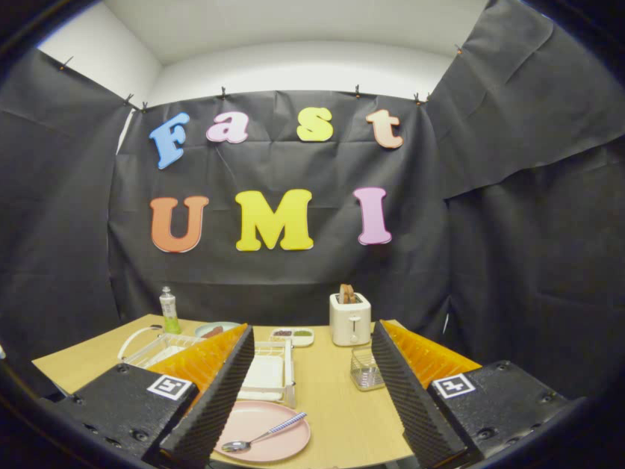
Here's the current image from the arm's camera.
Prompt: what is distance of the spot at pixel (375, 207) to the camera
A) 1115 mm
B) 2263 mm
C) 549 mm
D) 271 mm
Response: A) 1115 mm

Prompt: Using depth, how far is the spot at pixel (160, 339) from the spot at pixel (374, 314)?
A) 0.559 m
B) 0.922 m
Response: B) 0.922 m

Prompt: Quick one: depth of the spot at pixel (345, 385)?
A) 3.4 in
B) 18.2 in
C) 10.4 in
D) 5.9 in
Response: B) 18.2 in

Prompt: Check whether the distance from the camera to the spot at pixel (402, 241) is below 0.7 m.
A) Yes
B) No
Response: B) No

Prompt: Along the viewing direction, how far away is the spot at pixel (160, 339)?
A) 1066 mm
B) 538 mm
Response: B) 538 mm

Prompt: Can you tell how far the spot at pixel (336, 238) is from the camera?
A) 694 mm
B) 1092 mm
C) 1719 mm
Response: B) 1092 mm

